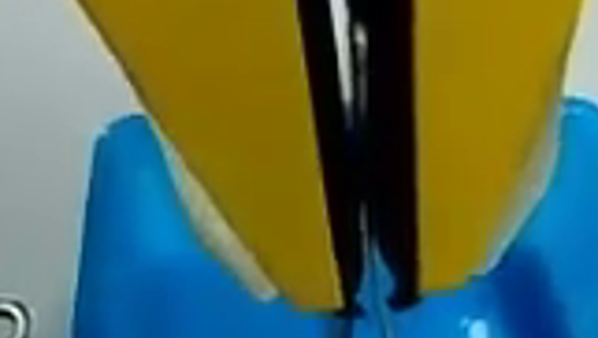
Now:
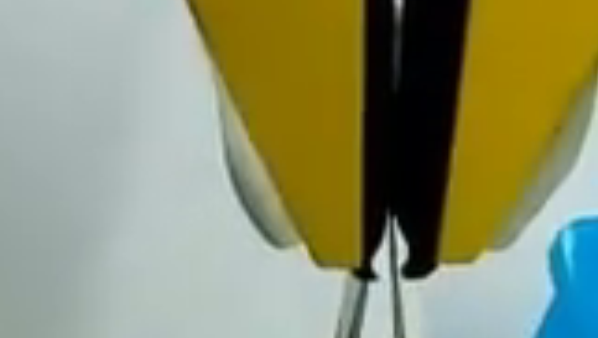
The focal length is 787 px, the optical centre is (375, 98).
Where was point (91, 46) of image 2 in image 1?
out of view
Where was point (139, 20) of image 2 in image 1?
out of view
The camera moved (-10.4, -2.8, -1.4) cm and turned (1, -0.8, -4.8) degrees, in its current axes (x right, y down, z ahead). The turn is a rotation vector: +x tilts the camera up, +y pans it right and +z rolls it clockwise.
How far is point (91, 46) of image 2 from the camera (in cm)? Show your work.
Same point in image 1: out of view, so can't triangulate
Depth by eye ≈ 29.8 cm
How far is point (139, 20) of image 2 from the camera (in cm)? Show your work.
Same point in image 1: out of view, so can't triangulate
Depth by eye ≈ 31.5 cm
